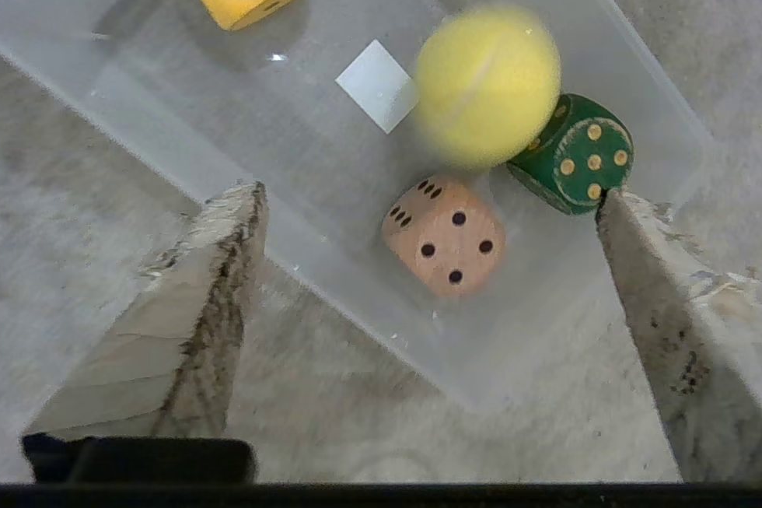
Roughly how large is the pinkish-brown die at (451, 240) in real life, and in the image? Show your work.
Physical span ≈ 6.4 cm
Opposite edges: (404, 193), (487, 277)
Span in pixels = √((487 − 404)² + (277 − 193)²) = 118 px
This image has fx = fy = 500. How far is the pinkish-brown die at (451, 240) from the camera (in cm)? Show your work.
Distance = focal length × physical span ÷ span in pixels = 500 × 6.4 ÷ 118 = 27.1 cm
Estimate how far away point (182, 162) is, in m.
0.227
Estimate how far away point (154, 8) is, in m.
0.246
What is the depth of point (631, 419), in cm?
39.7
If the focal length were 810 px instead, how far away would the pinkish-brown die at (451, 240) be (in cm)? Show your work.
Distance = focal length × physical span ÷ span in pixels = 810 × 6.4 ÷ 118 = 43.9 cm
